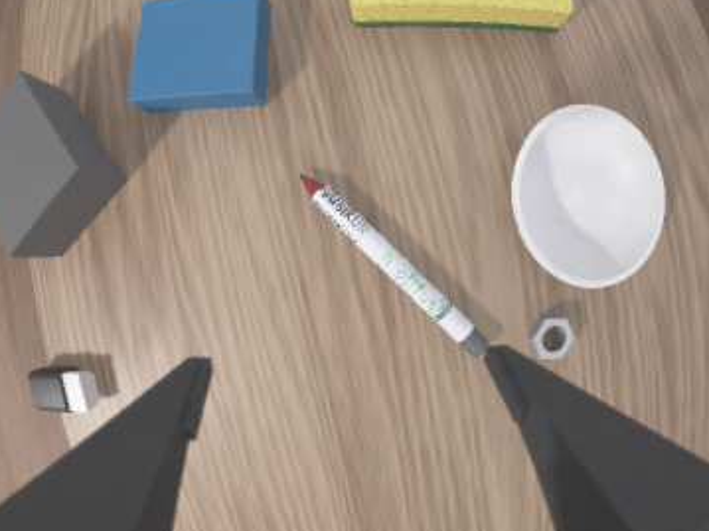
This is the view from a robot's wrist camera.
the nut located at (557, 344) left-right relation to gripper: Right
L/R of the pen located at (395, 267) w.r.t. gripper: Right
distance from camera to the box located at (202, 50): 19.9 cm
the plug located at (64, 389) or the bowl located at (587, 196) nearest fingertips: The bowl
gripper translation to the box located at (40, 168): Left: 13.9 cm, up: 1.6 cm and forward: 10.8 cm
